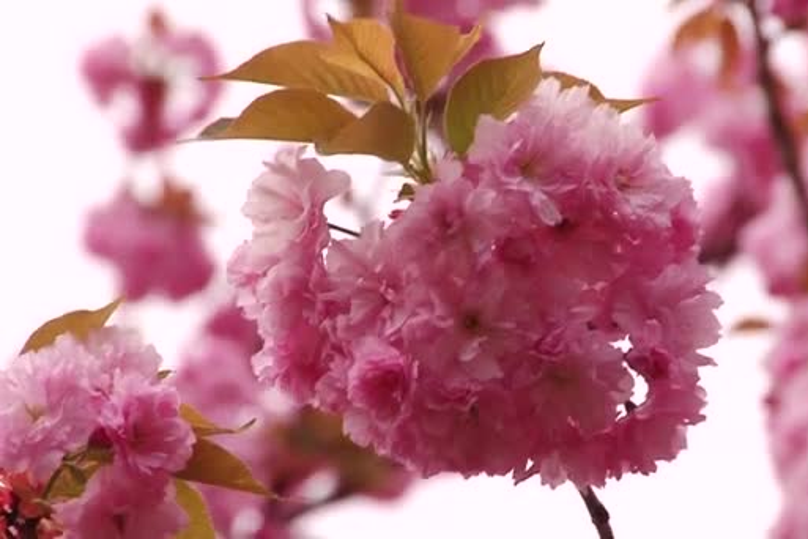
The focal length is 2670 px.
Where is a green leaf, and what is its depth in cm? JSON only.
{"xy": [312, 71], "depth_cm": 79.2}
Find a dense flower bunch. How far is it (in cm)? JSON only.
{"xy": [495, 303], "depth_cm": 73.5}
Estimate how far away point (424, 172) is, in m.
0.774
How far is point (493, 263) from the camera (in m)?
0.739
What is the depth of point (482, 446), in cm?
75.2
